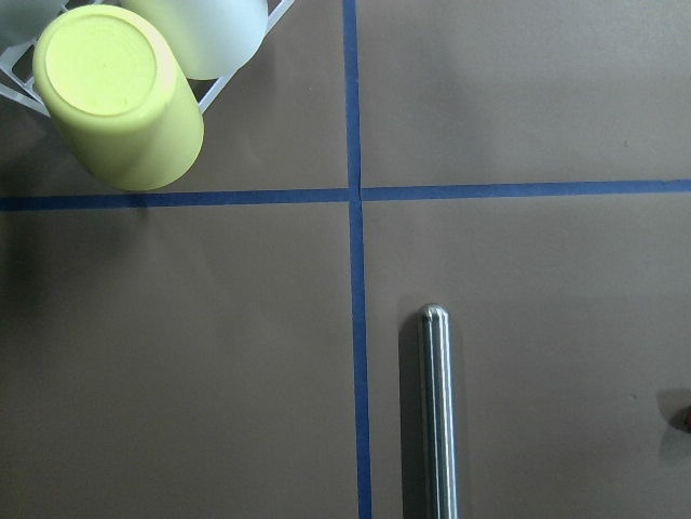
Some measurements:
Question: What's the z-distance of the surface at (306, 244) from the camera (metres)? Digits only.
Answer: 0.367

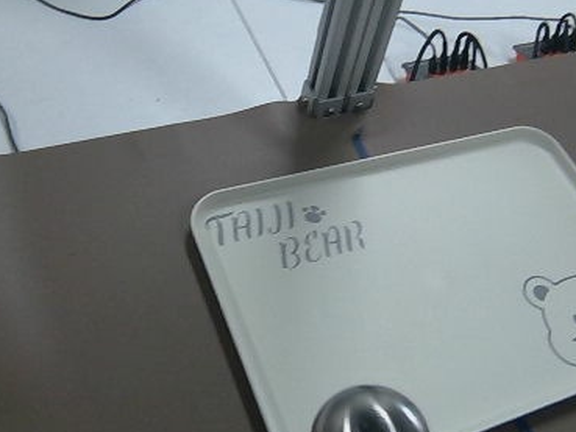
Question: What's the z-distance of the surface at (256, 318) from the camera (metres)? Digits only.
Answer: 0.565

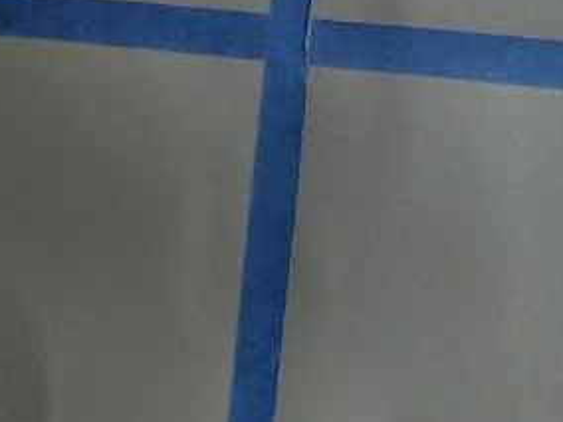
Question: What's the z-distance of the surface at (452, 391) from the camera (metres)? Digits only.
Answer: 0.186

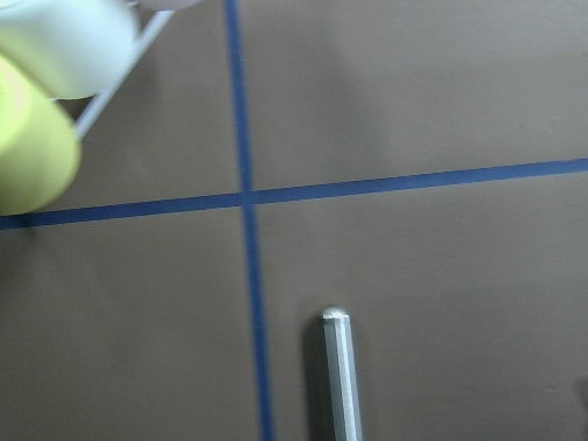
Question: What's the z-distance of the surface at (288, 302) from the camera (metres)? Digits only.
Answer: 0.385

